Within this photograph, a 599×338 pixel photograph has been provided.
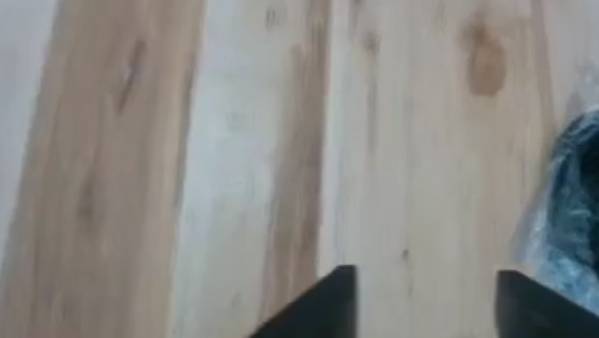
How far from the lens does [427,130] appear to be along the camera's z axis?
0.198 meters

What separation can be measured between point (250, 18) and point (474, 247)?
0.384ft

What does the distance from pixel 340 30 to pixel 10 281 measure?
137 mm

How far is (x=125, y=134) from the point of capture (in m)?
0.179

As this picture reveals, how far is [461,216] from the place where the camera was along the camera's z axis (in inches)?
7.45

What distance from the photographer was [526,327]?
7.9cm

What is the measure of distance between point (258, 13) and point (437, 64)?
0.071 metres

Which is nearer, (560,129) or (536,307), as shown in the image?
(536,307)

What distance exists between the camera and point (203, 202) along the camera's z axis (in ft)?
0.577

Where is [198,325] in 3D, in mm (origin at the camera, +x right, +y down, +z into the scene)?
(-30, 48, 163)

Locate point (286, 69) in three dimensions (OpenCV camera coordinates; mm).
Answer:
(-4, -36, 196)

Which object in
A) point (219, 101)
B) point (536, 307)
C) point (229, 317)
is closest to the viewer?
point (536, 307)

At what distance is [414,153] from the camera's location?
0.636ft

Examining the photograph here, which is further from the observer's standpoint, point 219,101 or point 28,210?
point 219,101

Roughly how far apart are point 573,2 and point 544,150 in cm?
7.9

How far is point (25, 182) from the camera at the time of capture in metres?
0.170

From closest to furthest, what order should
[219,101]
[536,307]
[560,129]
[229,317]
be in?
[536,307] → [229,317] → [219,101] → [560,129]

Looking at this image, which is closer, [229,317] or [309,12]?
[229,317]

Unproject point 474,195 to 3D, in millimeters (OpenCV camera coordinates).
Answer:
(67, 10, 193)

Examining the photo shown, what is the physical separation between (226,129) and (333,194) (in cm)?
4.2

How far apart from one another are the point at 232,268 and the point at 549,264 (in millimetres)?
111

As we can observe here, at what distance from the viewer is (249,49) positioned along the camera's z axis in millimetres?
196

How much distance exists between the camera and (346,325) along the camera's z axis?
0.287 ft
